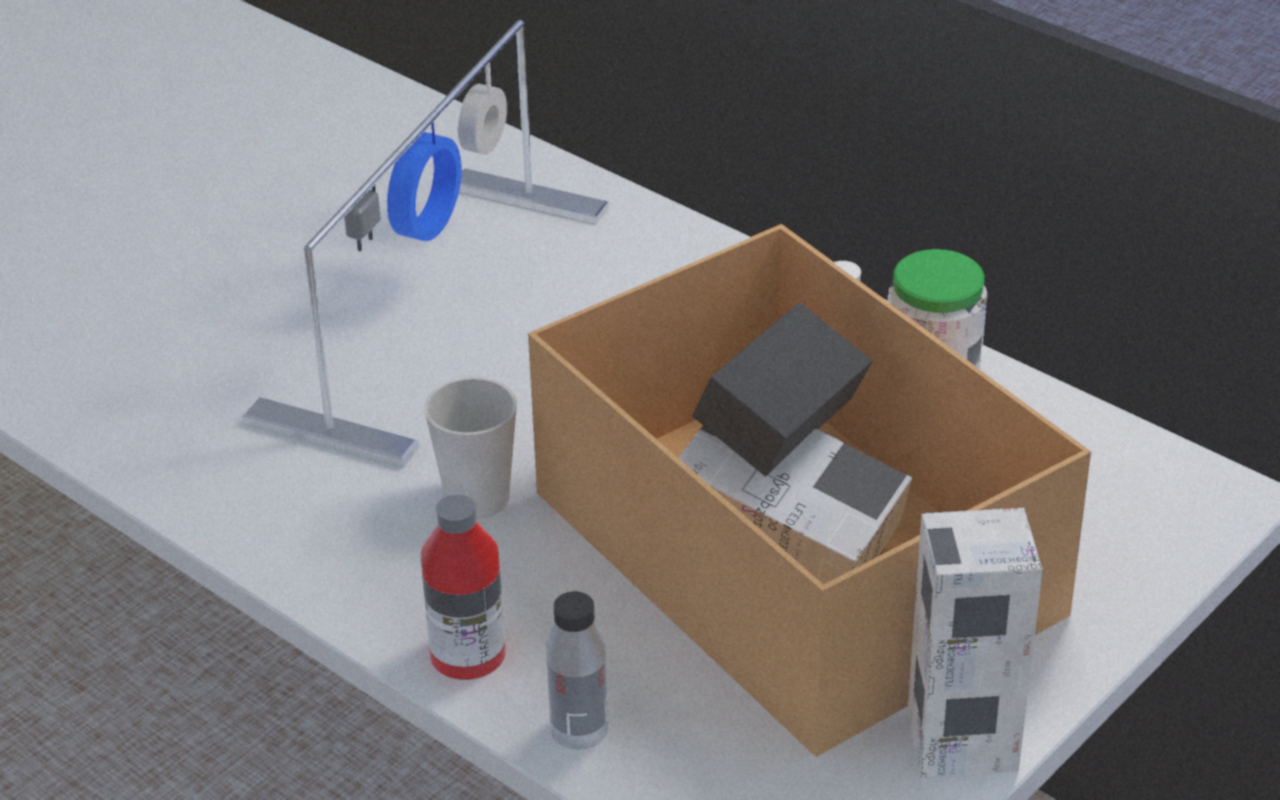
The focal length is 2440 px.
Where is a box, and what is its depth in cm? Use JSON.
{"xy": [781, 388], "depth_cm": 193.4}
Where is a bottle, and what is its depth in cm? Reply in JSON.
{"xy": [576, 674], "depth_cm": 179.7}
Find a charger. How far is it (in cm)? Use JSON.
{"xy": [363, 218], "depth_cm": 209.1}
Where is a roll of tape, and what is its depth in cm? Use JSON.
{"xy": [439, 192], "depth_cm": 226.5}
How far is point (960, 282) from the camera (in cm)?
213.0
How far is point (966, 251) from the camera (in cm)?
254.5
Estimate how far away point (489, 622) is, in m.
1.88
